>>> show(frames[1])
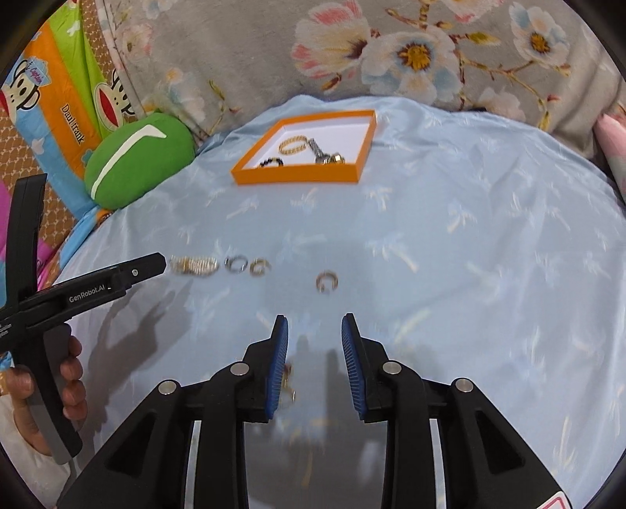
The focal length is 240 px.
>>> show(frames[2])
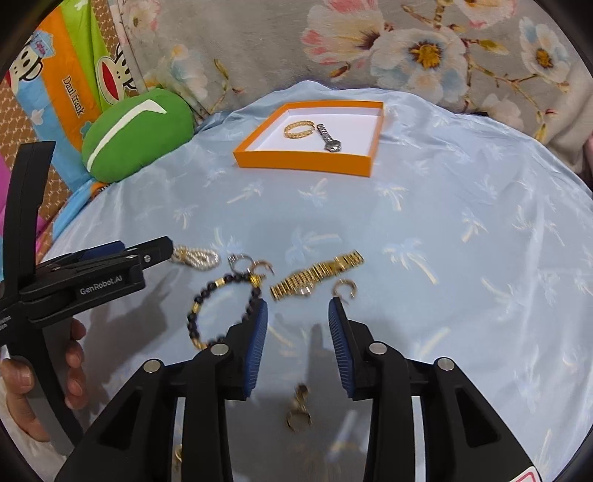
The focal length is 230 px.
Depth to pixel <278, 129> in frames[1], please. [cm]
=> About 45.5 cm.
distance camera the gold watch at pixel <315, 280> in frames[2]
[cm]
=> Roughly 17.2 cm.
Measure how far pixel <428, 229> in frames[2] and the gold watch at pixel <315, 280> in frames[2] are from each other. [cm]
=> ~12.2 cm
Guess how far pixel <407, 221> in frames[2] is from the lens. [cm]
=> 20.7 cm or so.
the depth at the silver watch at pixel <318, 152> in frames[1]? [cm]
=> 37.2 cm from the camera.
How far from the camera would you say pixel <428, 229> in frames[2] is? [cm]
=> It's about 19.6 cm away.
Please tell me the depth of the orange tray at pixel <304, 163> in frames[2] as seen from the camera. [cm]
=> Estimated at 29.1 cm.
